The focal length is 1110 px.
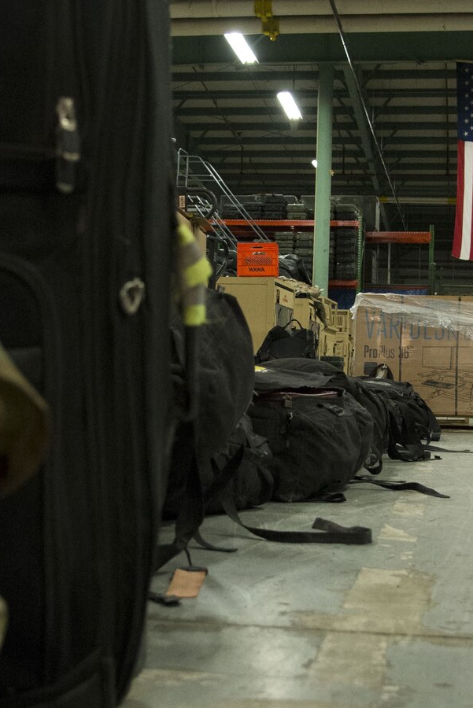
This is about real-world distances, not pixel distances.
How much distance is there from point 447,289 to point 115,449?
2119 centimetres

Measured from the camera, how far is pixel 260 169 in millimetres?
19339

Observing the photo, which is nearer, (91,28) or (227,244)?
(91,28)

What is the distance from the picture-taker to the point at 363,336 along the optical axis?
7.90 m

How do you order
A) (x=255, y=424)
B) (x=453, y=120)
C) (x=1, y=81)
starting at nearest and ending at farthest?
(x=1, y=81)
(x=255, y=424)
(x=453, y=120)

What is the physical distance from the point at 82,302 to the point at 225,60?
11.3m

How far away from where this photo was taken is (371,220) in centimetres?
1810

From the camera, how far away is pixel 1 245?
1.02 metres

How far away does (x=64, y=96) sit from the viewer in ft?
3.31

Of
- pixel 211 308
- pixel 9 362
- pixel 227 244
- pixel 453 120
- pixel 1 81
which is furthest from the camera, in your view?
pixel 453 120

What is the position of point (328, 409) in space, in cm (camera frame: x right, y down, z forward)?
(31, 19, 378)

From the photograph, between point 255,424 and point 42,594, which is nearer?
point 42,594

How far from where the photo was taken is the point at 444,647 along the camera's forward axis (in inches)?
66.7

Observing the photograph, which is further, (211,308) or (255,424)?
(255,424)

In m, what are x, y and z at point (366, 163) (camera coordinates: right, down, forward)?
(2.19, -3.25, 19.21)

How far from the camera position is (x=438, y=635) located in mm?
1771

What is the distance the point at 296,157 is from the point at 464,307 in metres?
11.0

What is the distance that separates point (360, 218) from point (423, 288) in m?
7.66

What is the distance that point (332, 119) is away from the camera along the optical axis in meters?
14.4

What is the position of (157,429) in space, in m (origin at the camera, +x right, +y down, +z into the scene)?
(-0.08, 0.08, 1.11)

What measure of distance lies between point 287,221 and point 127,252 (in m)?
12.0

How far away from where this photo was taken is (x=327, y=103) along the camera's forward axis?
11924 millimetres

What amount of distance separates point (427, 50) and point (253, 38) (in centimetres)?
184
